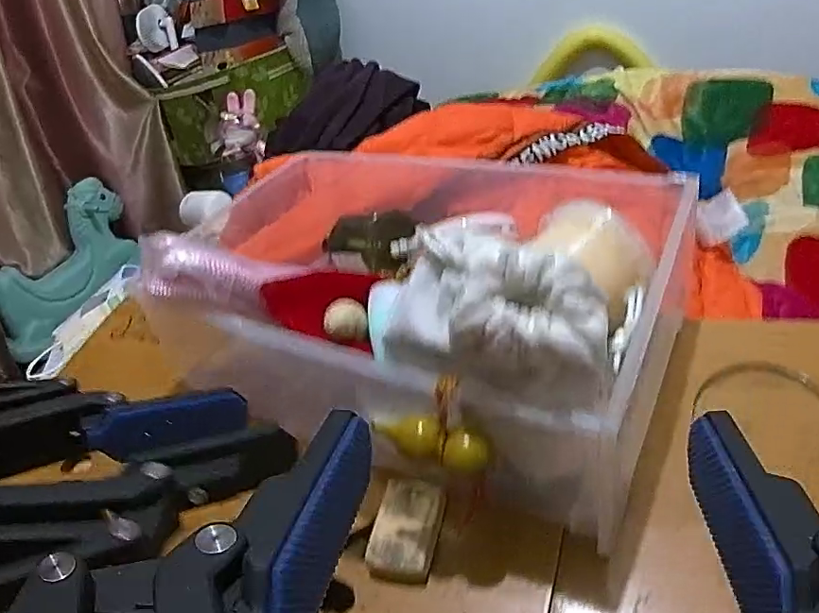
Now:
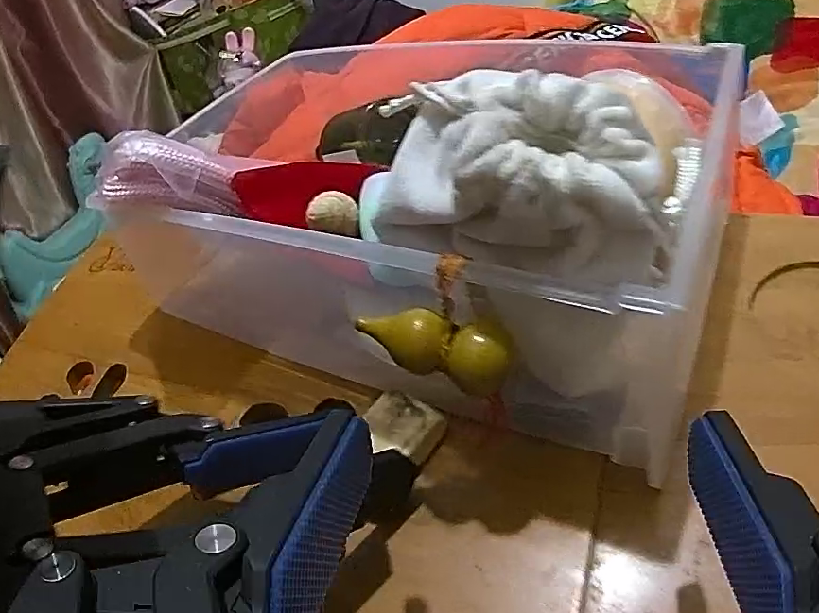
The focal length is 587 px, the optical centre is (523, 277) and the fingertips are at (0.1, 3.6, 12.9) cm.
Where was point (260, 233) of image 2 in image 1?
[288, 343]
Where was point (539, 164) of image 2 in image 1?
[514, 323]
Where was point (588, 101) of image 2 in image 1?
[553, 272]
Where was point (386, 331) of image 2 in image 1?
[396, 433]
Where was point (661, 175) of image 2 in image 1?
[605, 327]
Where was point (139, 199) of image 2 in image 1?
[180, 299]
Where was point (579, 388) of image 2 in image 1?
[544, 474]
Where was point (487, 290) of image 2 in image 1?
[473, 406]
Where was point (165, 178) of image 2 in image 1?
[204, 286]
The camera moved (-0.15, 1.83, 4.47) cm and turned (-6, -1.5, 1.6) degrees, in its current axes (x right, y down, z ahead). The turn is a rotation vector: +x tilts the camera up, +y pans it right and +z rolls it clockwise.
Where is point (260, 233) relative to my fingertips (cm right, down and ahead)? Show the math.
Match in image 1: (288, 343)
Lens distortion: too large to triangulate
Depth ≈ 16.1 cm
Right of the camera ≈ -7.8 cm
Down from the camera ≈ -1.3 cm
From the fingertips = (right, down, depth) − fingertips = (-7.8, -1.3, 16.1) − (0.1, 3.6, 12.9) = (-7.9, -4.9, 3.2) cm
Between the fingers? no
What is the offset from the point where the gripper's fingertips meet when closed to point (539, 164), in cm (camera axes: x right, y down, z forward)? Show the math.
Match in image 1: (514, 323)
Lens distortion: small
Corrected for the turn = (514, 323) rotated by (6, 1.5, -1.6) degrees = (530, 261)
Shift in y = 261 − 164 = 97 px
Pixels from centre = 261 − 277 = -16 px
Depth = (focal length × move down − pixels from centre × move ahead) ÷ shift = (587 × 1.83 − (-16) × 4.47) ÷ 97 = (1074.21 − (-71.52)) ÷ 97 = 1145.73 ÷ 97 = 11.8 cm
Right of the camera = (x − centre x) × depth ÷ focal length = (539 − 523) × 11.8 ÷ 587 = 0.3 cm
Down from the camera = (y − centre y) × depth ÷ focal length = (164 − 277) × 11.8 ÷ 587 = -2.3 cm
From the fingertips = (right, down, depth) − fingertips = (0.3, -2.3, 11.8) − (0.1, 3.6, 12.9) = (0.2, -5.9, -1.1) cm
Between the fingers? no
